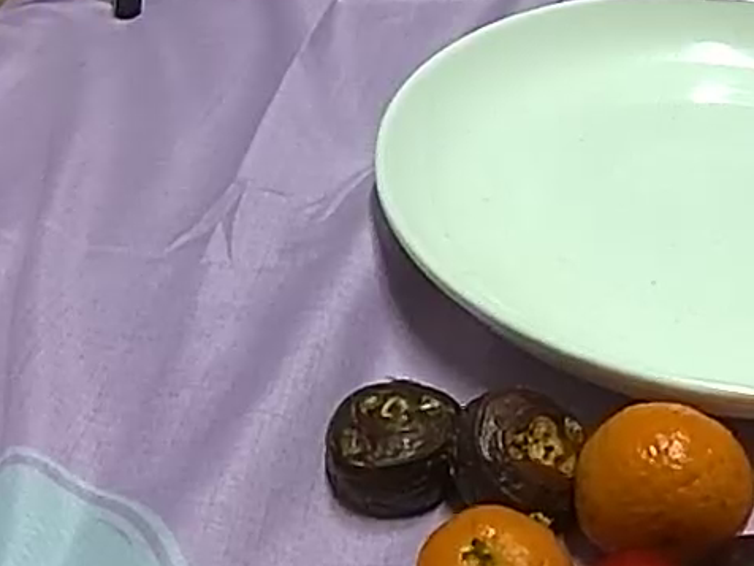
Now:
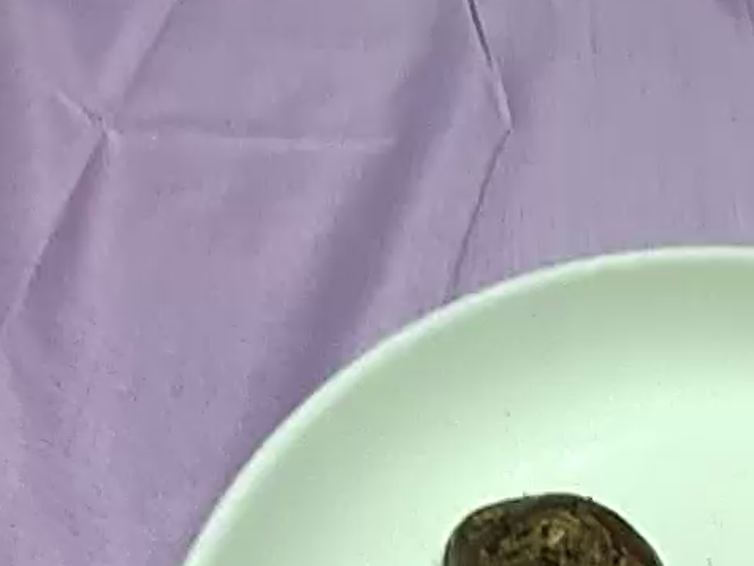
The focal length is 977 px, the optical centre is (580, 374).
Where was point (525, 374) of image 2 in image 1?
[576, 43]
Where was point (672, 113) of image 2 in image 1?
out of view
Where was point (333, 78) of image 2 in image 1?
out of view
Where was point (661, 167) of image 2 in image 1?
out of view
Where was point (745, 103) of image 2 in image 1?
out of view
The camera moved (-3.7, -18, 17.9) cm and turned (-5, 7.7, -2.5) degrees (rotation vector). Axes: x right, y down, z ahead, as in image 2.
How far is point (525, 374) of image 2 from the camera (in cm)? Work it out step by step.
In image 1: (576, 43)
Lens distortion: too large to triangulate
Depth by eye ≈ 21.3 cm
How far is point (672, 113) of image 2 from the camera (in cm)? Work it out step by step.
In image 1: out of view, so can't triangulate
Depth by eye ≈ 33.1 cm
